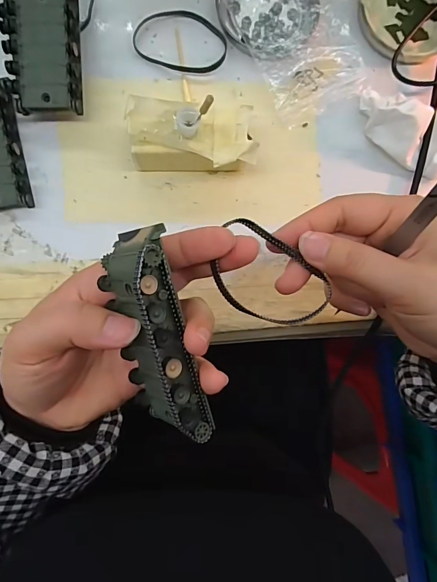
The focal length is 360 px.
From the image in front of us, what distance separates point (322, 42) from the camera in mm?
273

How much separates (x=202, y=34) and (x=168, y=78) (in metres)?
0.045

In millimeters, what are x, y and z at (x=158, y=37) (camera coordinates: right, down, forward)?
(-46, -195, 276)

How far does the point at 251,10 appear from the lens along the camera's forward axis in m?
0.276

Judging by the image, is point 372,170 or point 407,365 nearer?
point 407,365

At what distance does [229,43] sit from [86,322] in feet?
0.813

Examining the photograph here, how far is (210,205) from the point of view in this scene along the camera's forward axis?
273 millimetres

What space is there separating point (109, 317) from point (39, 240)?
137 mm

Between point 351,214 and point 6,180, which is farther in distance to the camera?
point 6,180

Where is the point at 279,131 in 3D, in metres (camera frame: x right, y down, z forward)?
(0.048, -0.124, 0.276)

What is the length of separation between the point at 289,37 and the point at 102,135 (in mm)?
163

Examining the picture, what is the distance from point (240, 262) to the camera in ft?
0.561

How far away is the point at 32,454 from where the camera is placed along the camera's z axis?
195 mm

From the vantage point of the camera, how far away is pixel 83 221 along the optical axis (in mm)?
267

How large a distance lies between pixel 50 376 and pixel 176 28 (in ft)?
0.883

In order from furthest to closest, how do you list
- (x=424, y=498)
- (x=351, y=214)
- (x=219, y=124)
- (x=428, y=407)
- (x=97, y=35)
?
(x=424, y=498) > (x=97, y=35) > (x=219, y=124) > (x=428, y=407) > (x=351, y=214)

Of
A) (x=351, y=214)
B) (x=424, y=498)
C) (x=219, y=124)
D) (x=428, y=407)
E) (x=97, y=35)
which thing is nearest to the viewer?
(x=351, y=214)

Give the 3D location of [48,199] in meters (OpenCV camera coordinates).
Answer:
(-0.125, -0.067, 0.266)

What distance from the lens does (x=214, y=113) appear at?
243 mm

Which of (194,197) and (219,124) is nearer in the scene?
(219,124)

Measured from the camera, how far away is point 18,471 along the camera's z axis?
190 millimetres

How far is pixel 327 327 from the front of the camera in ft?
0.910

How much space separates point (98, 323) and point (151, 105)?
15.8 cm
